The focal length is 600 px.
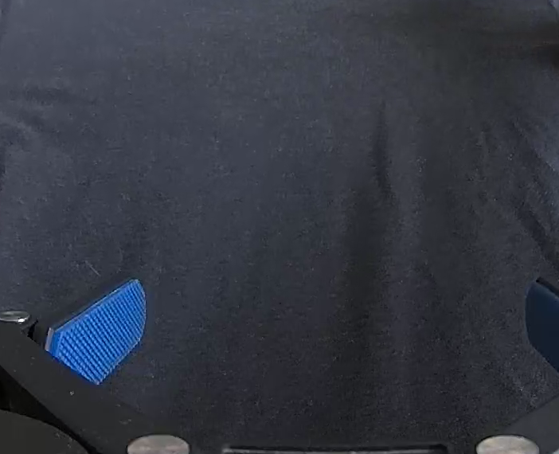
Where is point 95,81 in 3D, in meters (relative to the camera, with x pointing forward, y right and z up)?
(0.322, -0.106, 0.080)

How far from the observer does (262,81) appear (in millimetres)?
331

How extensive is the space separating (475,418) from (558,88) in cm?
22.9

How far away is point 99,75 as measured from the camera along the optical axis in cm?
32.7

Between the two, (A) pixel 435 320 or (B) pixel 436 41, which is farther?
(B) pixel 436 41

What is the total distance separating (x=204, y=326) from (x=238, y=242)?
0.144 feet

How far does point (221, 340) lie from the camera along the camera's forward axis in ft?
0.746

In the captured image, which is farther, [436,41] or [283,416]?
[436,41]

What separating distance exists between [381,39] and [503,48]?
8.3 cm

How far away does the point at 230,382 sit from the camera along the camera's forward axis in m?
0.216

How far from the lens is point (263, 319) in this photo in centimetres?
23.5

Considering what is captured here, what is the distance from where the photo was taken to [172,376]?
0.708 feet

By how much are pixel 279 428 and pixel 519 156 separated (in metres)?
0.190

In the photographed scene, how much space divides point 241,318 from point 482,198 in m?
0.130

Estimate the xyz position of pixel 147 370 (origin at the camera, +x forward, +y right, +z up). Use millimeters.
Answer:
(215, -49, -54)

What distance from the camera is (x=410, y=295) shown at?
0.794 ft

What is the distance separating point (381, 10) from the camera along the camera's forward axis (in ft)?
1.281

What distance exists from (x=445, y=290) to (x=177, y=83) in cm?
18.5

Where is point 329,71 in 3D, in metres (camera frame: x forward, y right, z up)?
(0.340, 0.029, 0.091)

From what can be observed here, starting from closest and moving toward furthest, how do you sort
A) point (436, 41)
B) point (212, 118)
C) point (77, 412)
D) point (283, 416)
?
point (77, 412)
point (283, 416)
point (212, 118)
point (436, 41)

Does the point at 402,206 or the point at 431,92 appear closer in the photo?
the point at 402,206

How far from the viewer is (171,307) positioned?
9.25 inches

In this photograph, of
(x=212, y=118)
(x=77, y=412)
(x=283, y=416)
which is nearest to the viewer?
(x=77, y=412)
